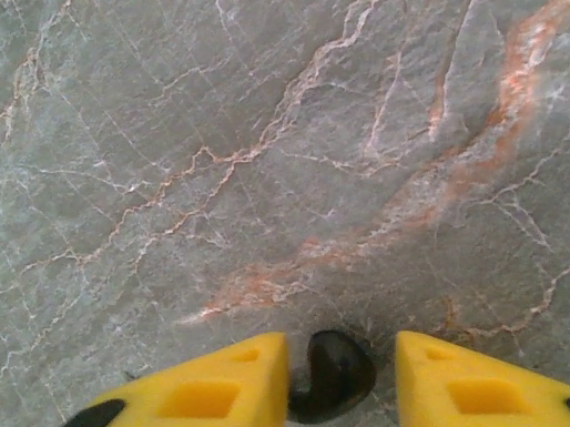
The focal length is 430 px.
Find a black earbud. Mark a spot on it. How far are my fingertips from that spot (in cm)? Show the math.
Where the fingertips would meet: pixel (343, 352), depth ≈ 9.3 cm
Black earbud: pixel (337, 376), depth ≈ 9.0 cm
Forward = object depth − fingertip depth = 9.0 − 9.3 = -0.3 cm
Right of the fingertips ≈ -0.1 cm
Down from the fingertips ≈ 0.4 cm
Distance = √(forward² + right² + down²) = √((-0.3)² + (-0.1)² + 0.4²) = 0.5 cm
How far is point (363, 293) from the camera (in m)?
0.10
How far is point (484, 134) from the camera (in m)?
0.09
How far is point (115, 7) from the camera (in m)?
0.11
